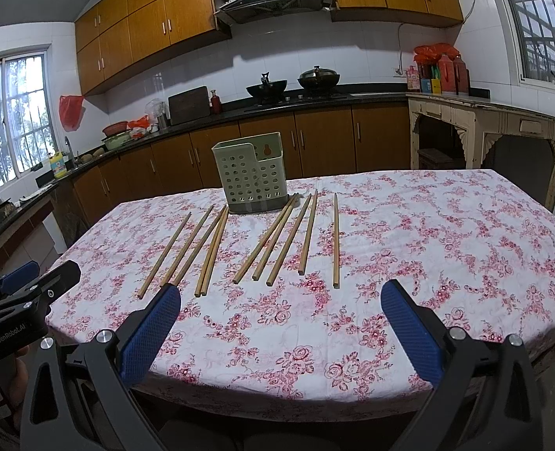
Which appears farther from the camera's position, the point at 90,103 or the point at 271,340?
the point at 90,103

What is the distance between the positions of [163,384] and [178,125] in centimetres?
211.3

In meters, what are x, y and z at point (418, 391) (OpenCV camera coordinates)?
(0.125, 0.151, 0.150)

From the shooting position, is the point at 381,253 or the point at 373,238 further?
the point at 373,238

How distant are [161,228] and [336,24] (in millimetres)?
2095

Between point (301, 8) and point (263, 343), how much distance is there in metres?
2.184

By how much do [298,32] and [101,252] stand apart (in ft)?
6.885

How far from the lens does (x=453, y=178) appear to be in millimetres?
486

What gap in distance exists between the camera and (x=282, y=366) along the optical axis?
8.08 inches

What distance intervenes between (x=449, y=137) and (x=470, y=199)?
1.346 metres

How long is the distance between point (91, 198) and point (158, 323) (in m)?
1.912

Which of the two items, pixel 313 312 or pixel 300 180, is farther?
pixel 300 180

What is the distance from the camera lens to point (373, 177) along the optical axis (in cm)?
55.2

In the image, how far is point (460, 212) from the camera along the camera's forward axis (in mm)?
361

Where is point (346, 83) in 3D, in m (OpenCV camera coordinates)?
(0.590, -1.202, 1.740)

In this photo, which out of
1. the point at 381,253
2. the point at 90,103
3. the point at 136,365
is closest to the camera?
the point at 136,365

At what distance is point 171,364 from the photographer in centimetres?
21.4

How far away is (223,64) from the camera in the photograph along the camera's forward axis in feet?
5.765

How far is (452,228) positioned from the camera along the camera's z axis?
32.7cm

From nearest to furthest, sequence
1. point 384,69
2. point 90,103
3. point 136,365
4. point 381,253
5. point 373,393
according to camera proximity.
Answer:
point 136,365 < point 373,393 < point 381,253 < point 384,69 < point 90,103

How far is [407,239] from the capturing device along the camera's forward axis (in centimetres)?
33.2

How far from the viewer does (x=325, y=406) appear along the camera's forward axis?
0.556 ft

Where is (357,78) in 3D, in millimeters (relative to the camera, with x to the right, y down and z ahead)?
(682, -1245, 1705)
